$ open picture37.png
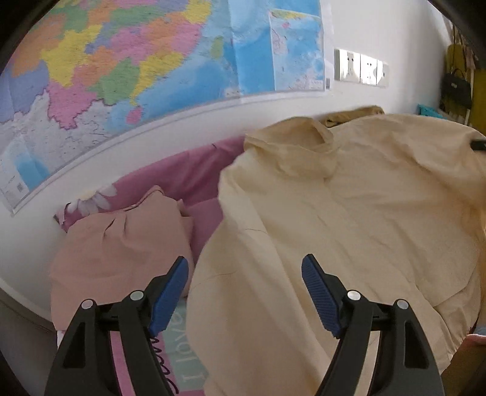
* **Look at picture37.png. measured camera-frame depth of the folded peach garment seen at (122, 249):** 21.8 cm
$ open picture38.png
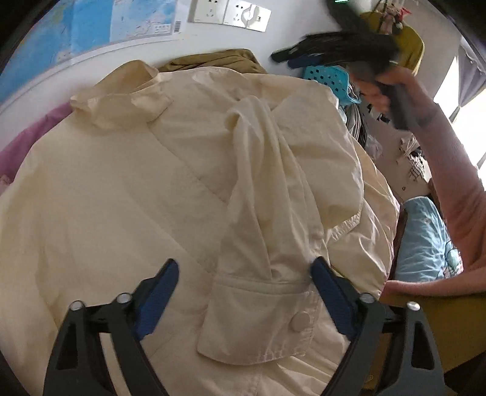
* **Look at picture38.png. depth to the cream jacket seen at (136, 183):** 19.5 cm
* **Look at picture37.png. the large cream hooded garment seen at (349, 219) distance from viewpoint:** 25.9 cm
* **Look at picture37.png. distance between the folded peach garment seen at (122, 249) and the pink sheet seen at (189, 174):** 20.0 cm
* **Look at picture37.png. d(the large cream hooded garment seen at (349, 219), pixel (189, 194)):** 30.7 cm
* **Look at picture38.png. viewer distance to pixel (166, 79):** 22.2 cm
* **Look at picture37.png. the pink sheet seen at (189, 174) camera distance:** 35.8 cm
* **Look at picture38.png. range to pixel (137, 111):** 20.7 cm
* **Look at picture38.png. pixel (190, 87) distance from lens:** 25.9 cm
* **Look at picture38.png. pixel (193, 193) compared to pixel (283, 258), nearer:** pixel (283, 258)
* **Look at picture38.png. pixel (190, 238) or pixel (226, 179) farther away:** pixel (226, 179)
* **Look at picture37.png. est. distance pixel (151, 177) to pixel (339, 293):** 36.9 cm
